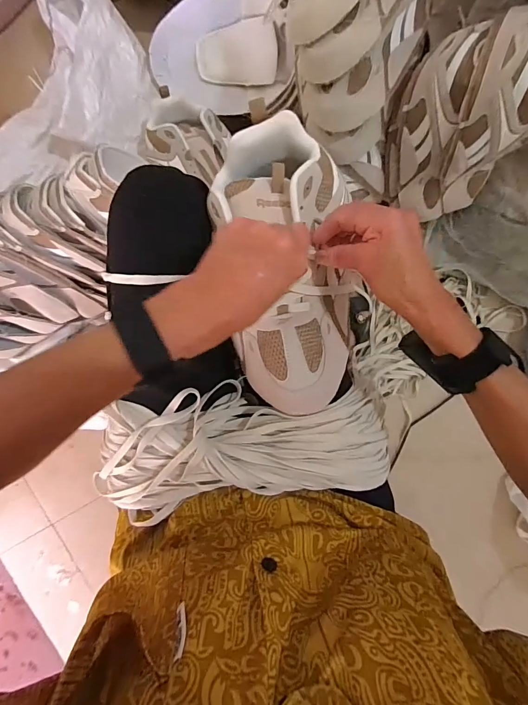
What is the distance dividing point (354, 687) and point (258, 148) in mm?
406

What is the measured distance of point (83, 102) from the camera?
0.584 metres

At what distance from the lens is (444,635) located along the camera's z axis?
22.7cm

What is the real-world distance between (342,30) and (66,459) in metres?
0.845

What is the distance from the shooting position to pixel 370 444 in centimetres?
36.4

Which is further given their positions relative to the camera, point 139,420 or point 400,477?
point 400,477

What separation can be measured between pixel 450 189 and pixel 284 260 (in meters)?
0.462

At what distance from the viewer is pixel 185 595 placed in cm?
24.3

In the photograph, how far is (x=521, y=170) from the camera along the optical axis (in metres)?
0.555

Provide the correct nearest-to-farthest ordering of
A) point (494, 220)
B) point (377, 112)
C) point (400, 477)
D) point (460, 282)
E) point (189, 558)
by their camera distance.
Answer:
point (189, 558), point (377, 112), point (494, 220), point (460, 282), point (400, 477)

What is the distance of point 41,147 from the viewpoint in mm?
626

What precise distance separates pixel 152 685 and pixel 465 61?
66.4 cm

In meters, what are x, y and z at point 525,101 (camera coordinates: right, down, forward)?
(0.310, -0.297, 0.427)

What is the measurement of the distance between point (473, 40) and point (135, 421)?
1.929ft

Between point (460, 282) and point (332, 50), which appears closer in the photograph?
point (332, 50)

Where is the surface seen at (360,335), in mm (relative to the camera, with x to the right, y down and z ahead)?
(181, -33, 675)

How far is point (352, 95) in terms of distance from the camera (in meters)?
0.479

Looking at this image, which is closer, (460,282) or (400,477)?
(460,282)

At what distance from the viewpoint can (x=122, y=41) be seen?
1.963ft

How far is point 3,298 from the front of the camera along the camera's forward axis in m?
0.542

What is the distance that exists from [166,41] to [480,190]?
58.6cm

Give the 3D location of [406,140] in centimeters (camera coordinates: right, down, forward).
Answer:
(20.8, -31.0, 52.9)

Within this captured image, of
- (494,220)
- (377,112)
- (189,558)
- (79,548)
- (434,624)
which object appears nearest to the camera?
(434,624)
